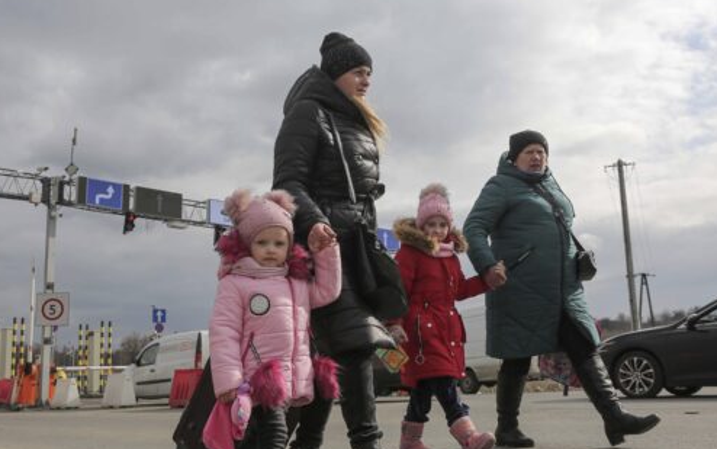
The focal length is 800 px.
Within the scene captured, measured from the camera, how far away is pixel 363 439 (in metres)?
3.27

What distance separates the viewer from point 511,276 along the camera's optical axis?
516 centimetres

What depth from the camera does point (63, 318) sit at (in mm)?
21161

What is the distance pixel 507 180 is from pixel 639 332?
6.45m

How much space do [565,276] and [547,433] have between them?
1557 mm

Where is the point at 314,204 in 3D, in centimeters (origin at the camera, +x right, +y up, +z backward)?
(-20, 9, -354)

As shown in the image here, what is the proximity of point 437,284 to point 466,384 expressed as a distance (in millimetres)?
16076

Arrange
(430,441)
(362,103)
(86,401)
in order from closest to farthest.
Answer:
(362,103) → (430,441) → (86,401)

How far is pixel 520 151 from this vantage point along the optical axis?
539cm

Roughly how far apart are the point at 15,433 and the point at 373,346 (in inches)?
308

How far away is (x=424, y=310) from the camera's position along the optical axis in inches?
179

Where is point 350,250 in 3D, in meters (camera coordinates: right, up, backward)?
(-0.04, -0.12, -3.60)

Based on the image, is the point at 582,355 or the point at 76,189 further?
the point at 76,189

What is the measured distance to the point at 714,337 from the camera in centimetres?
1021

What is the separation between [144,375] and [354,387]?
1867 centimetres

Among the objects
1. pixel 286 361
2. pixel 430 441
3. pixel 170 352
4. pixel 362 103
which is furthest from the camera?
pixel 170 352

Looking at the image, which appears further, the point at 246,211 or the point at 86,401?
the point at 86,401

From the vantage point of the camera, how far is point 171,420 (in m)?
11.3

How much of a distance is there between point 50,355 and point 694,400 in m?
17.2

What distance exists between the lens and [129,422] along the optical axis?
11.2 m

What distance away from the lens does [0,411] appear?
759 inches

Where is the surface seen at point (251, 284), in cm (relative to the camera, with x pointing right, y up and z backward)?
(-43, -24, -325)

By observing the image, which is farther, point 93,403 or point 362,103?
point 93,403
